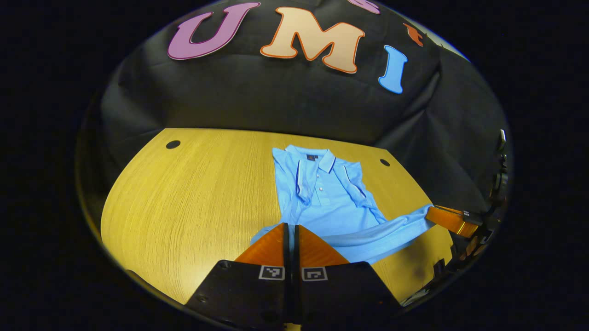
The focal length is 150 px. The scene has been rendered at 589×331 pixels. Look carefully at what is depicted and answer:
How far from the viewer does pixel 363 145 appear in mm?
632

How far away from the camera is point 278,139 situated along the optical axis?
1.683 feet

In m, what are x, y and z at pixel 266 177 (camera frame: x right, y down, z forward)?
(-0.066, 0.024, 0.349)

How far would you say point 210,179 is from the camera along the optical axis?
30.4 cm

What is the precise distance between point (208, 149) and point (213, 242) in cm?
31.0

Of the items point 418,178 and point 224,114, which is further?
point 418,178

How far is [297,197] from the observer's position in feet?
0.984

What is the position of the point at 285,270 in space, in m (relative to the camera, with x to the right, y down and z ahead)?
(-0.005, 0.068, 0.067)

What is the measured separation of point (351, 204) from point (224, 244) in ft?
0.952

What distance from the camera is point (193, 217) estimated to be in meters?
0.218

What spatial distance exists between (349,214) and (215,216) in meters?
0.281

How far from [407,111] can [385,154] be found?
0.293m

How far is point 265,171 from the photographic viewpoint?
365 millimetres

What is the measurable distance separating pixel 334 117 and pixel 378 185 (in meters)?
0.323

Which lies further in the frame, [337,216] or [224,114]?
[224,114]

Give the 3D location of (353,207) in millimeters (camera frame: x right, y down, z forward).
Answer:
(142, 105, 319)

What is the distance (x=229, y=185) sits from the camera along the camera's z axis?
30.3 cm

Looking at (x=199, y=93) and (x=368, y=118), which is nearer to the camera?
(x=199, y=93)

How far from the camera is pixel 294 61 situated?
0.335m

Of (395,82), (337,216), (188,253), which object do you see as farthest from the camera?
(395,82)

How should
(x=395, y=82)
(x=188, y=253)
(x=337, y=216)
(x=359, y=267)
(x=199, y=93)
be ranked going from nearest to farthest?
1. (x=359, y=267)
2. (x=188, y=253)
3. (x=337, y=216)
4. (x=199, y=93)
5. (x=395, y=82)

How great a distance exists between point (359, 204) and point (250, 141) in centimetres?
38.7

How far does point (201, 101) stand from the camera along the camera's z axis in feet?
1.222
